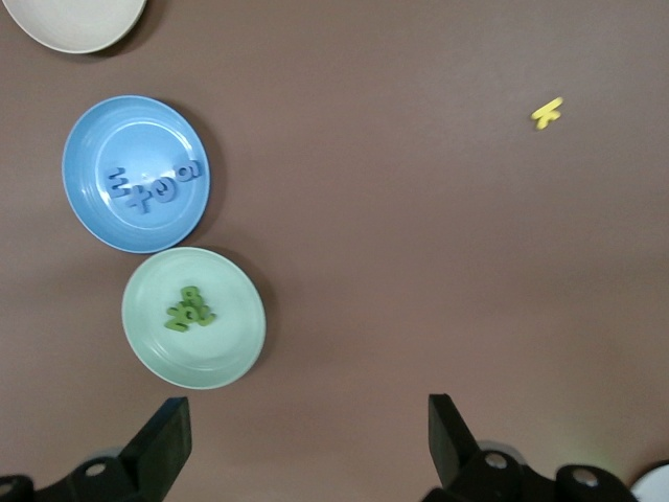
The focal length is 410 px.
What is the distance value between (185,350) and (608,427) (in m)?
0.582

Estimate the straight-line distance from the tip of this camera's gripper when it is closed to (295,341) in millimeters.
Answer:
396

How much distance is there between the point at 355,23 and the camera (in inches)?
18.68

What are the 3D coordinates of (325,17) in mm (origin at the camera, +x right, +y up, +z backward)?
(-13, 280, -477)

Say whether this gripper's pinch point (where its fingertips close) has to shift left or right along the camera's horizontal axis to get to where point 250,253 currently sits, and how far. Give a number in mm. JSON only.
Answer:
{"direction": "left", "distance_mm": 104}

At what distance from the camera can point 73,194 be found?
519 millimetres

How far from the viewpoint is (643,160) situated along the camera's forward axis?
46.9 cm

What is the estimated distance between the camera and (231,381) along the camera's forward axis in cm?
54.0

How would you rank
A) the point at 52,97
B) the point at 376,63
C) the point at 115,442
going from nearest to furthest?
the point at 376,63 < the point at 52,97 < the point at 115,442

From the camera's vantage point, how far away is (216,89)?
50.4cm

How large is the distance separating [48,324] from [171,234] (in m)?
0.252

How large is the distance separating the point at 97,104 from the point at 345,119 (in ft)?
0.996

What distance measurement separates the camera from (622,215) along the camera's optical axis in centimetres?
48.2

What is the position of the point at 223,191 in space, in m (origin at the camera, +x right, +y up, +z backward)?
(-0.148, 0.079, -0.526)

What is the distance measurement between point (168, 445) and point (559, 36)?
544 millimetres

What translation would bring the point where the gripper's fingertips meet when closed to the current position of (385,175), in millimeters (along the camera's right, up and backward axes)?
(71, 156, -338)

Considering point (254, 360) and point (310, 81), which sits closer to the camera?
point (310, 81)

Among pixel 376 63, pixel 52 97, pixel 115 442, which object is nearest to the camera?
pixel 376 63

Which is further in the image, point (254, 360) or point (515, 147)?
point (254, 360)

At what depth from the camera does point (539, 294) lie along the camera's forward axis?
509 millimetres

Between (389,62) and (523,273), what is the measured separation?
12.07 inches

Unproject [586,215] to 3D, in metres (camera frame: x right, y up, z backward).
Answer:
(0.303, 0.045, -0.486)

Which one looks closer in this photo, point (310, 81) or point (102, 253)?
point (310, 81)

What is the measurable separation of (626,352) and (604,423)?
0.330 feet

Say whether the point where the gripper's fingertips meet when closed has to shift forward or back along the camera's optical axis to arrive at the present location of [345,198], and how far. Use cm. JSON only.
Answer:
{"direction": "forward", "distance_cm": 34.8}

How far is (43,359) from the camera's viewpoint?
598 mm

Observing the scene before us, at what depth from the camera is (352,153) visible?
1.644 ft
